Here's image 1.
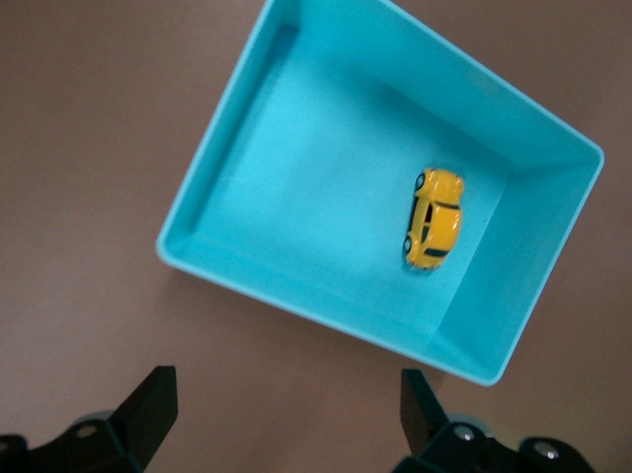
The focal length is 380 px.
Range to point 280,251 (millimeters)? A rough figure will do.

389

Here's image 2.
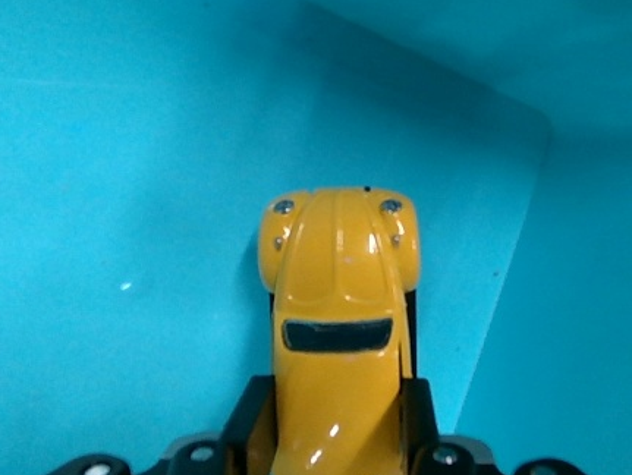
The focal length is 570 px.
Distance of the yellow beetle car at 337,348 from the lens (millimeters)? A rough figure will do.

151

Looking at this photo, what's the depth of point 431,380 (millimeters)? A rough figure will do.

252

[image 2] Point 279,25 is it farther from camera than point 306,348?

yes

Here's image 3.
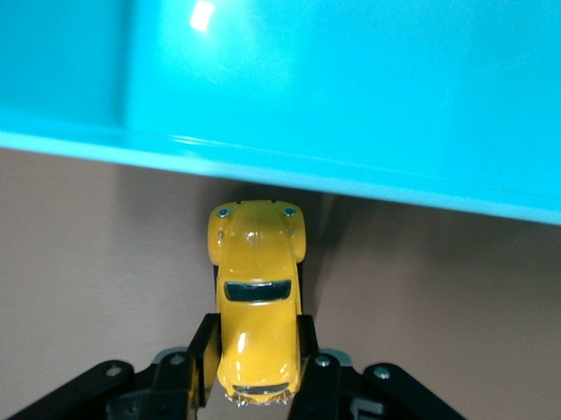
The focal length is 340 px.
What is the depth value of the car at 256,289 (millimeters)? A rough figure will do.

150

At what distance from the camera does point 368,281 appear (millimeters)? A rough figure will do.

210

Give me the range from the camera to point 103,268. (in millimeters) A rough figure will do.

191

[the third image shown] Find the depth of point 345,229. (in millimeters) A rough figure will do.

204

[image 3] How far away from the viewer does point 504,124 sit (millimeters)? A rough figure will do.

204

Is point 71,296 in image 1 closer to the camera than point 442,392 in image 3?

no

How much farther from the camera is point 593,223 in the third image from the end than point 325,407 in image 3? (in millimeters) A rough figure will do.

391

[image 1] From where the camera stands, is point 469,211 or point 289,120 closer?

point 289,120

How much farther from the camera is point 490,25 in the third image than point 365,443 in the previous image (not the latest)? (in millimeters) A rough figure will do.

45

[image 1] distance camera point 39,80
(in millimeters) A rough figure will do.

319

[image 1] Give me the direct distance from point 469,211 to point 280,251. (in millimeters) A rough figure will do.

221

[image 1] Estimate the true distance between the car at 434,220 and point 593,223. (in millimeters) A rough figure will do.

248

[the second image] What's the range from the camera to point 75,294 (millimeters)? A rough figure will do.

194

